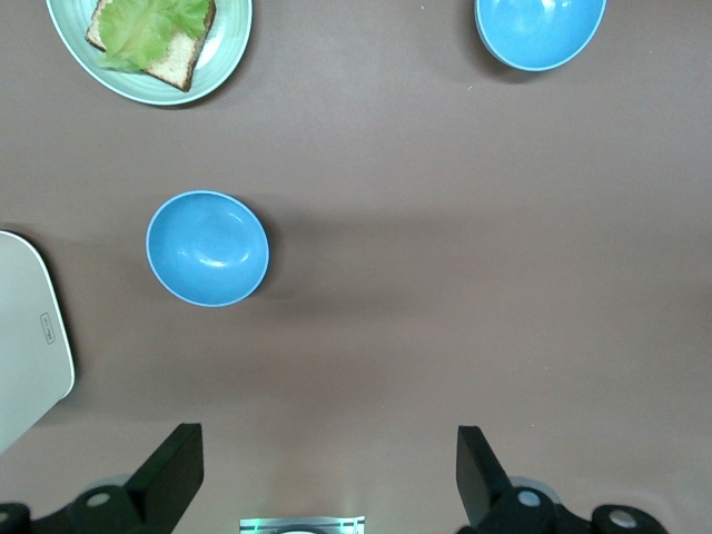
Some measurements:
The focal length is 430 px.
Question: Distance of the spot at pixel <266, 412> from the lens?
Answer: 61.8 cm

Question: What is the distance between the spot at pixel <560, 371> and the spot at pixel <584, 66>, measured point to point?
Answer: 40.9 cm

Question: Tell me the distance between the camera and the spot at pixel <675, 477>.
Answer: 71.2 cm

